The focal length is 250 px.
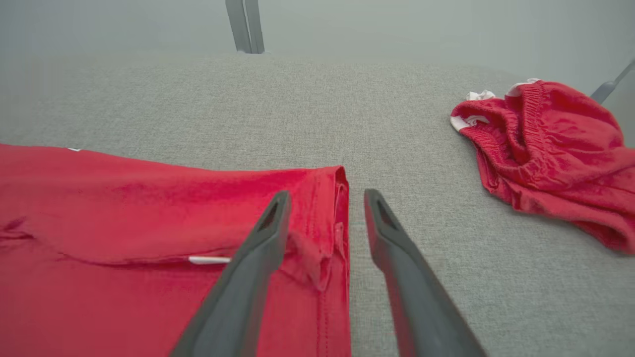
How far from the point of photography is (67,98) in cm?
27.0

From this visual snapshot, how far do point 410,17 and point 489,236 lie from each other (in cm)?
56.6

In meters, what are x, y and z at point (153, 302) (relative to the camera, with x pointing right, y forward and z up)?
(-0.099, 0.145, -0.075)

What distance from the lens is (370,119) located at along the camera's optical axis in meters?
0.255

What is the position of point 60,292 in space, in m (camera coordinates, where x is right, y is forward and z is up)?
(-0.161, 0.146, -0.073)

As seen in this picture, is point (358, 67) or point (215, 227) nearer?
point (215, 227)

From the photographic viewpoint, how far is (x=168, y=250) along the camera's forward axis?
0.506 ft

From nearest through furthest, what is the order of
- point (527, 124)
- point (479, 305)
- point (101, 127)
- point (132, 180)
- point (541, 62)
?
1. point (479, 305)
2. point (132, 180)
3. point (527, 124)
4. point (101, 127)
5. point (541, 62)

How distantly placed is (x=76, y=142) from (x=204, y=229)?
17.9cm

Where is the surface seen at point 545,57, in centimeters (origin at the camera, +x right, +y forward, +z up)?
(57.1, 58.8, 30.1)

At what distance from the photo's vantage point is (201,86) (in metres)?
0.286

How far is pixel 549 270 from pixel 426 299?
17.5 centimetres

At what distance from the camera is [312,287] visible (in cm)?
14.8

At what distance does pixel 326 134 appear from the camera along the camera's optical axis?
238 millimetres

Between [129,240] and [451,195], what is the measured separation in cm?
23.9

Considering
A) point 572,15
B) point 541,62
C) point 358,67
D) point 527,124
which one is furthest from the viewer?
point 541,62

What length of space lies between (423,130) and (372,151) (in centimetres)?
6.6

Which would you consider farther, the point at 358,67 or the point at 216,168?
the point at 358,67

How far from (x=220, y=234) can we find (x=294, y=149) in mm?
99

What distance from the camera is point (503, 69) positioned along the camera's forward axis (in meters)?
0.623

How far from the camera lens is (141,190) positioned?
0.586 ft

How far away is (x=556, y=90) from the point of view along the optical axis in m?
0.213
